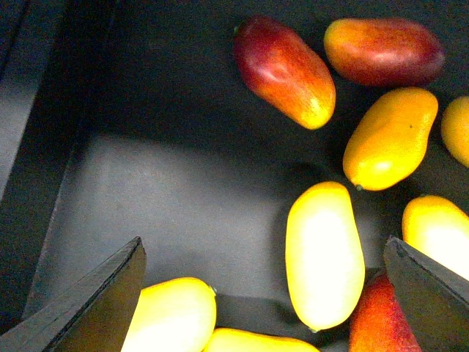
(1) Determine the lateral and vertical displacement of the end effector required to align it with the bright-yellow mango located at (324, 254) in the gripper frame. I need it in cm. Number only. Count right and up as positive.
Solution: (6.1, -9.2)
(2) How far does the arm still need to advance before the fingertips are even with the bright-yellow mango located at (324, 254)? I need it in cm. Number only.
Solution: 9.0
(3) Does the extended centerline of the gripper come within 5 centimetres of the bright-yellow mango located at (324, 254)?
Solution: No.
